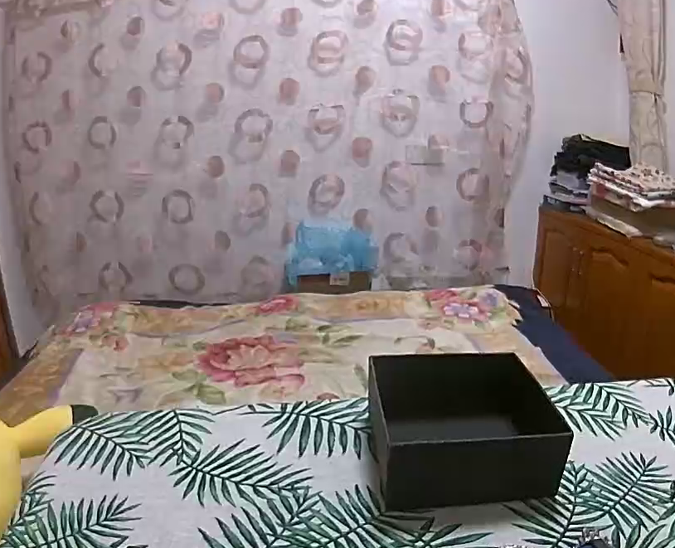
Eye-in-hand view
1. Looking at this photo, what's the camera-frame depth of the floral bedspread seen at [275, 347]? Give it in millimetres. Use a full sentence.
The distance from the camera to the floral bedspread seen at [275, 347] is 1269 millimetres.
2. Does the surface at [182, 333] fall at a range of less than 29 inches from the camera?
no
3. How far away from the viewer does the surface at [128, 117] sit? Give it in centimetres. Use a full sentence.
The camera sees the surface at [128, 117] at a depth of 199.0 centimetres.
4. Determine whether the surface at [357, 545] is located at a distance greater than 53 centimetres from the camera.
no
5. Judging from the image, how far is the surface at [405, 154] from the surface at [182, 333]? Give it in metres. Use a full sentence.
Measured point to point, the surface at [405, 154] and the surface at [182, 333] are 1.298 metres apart.
